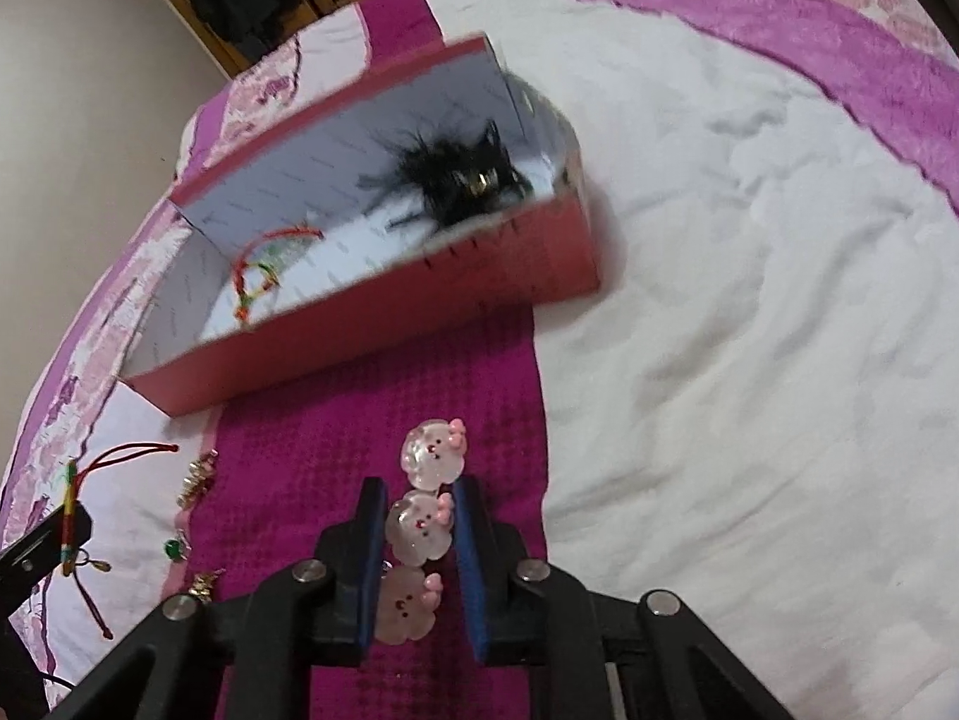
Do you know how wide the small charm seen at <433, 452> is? 1.8 cm
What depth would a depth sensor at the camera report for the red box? 16.3 cm
